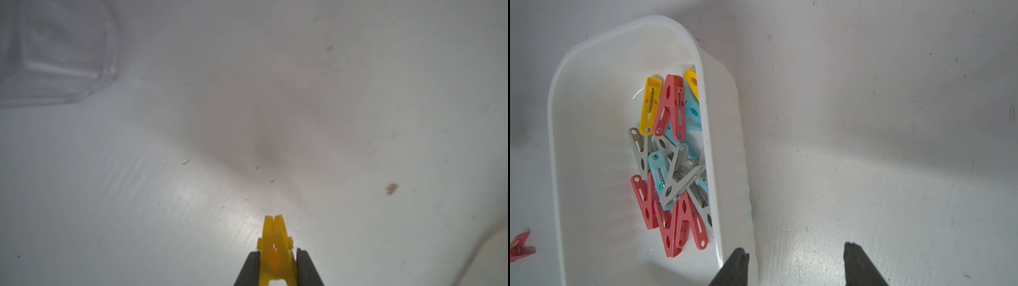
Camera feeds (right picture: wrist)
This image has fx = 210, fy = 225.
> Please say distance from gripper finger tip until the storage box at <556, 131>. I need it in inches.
The storage box at <556, 131> is 8.6 inches away.
